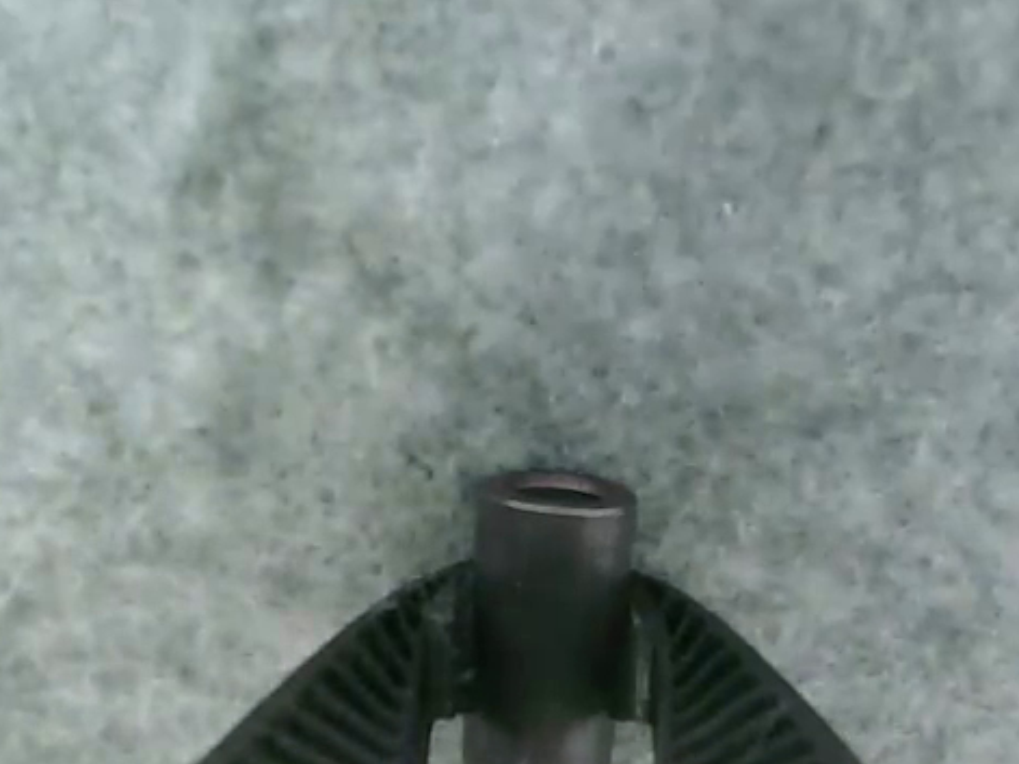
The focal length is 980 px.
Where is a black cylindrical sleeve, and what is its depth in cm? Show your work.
Pixel: (550, 546)
Edge pixels: (472, 629), (630, 636)
Span in the image = sqrt((630 - 472)^2 + (636 - 629)^2) = 158 px
Physical span: about 1.8 cm
Distance = focal length * physical span / span in the image = 980 * 1.8 / 158 = 11.2 cm
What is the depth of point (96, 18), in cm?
10.7
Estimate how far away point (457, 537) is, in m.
0.118
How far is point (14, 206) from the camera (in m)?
0.110
